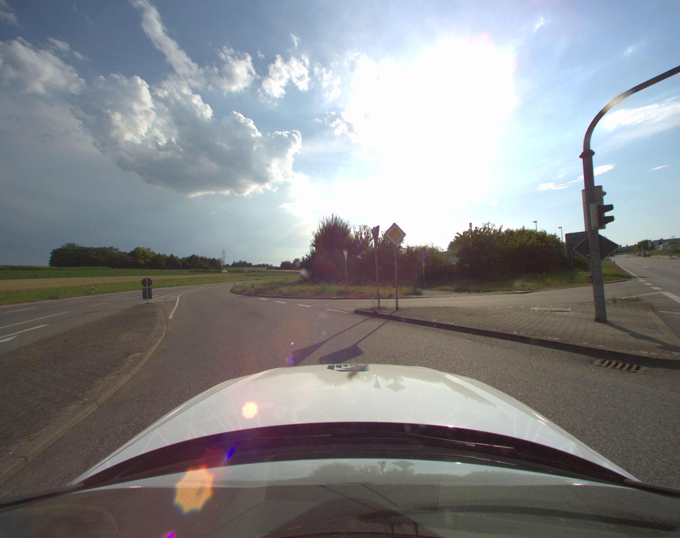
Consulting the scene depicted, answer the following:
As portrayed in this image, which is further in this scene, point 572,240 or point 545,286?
point 572,240

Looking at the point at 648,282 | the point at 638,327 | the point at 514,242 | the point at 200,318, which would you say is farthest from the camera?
the point at 514,242

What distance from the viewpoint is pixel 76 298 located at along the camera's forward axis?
27.5m

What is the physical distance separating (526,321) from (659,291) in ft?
32.2

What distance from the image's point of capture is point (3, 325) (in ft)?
36.7

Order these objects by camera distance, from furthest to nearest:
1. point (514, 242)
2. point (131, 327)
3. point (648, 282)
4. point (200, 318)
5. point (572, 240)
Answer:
point (572, 240) → point (514, 242) → point (648, 282) → point (200, 318) → point (131, 327)

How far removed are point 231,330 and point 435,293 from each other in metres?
13.5

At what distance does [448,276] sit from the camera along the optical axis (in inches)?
935

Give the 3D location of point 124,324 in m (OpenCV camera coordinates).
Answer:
(-7.91, 2.00, 9.14)

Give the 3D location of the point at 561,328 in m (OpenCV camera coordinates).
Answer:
(4.87, 1.35, 5.71)

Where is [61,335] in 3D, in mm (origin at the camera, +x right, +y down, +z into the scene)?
(-8353, 1970, 7506)

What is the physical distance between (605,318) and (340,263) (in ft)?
81.6

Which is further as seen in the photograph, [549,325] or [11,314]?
[11,314]

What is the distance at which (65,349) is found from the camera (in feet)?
18.9

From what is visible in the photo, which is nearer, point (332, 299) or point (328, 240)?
point (332, 299)

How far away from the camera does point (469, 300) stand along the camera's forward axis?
12.2 m

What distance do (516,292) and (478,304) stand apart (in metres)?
5.87

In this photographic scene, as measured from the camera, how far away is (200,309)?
14.0 m

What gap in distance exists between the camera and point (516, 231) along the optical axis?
29893mm

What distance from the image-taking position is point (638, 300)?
8479 mm

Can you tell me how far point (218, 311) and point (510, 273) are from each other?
2494 cm

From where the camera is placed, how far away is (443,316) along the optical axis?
7.55 m

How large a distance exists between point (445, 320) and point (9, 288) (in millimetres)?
55509
